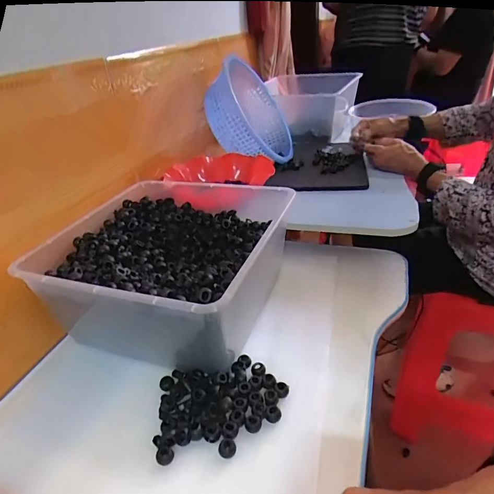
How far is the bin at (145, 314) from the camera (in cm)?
56.3
